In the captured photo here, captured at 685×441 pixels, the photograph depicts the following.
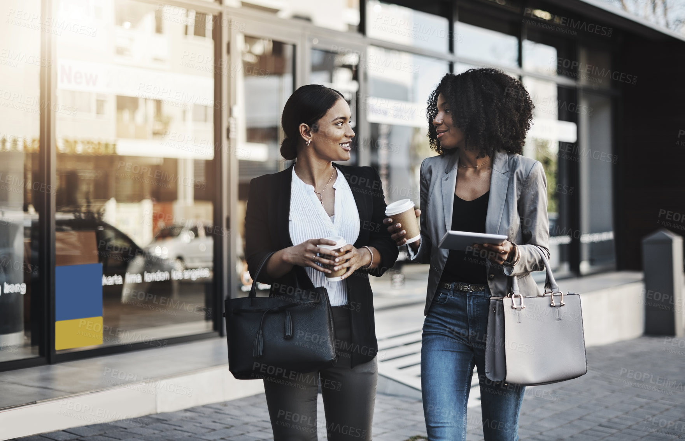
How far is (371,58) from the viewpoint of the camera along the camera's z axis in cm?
830

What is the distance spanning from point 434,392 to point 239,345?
804mm

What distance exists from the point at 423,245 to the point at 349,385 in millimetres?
675

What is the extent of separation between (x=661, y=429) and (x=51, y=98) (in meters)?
5.34

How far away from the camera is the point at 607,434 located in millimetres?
4773

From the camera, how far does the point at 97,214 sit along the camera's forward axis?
5.96m

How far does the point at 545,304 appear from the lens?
258 cm

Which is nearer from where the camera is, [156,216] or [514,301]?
[514,301]

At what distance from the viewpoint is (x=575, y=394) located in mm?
5902

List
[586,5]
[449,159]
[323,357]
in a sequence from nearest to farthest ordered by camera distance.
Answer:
[323,357] → [449,159] → [586,5]

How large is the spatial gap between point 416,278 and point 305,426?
710cm

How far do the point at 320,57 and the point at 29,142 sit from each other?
3.44 meters

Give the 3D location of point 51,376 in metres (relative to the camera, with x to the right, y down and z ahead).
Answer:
(-2.17, 1.16, 5.05)

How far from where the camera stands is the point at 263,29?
6.93 metres

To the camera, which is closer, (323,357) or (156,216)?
(323,357)

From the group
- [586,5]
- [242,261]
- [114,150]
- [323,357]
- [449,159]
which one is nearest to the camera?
[323,357]

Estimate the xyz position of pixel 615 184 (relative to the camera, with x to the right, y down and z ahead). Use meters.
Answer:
(4.98, -0.66, 12.34)

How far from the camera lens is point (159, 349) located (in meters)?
6.09

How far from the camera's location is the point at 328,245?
91.2 inches

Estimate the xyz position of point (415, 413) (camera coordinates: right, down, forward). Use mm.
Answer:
(555, 1463, 5141)

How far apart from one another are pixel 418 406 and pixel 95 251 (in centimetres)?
303

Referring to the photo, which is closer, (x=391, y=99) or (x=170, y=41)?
(x=170, y=41)

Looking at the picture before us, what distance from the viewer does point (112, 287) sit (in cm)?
599
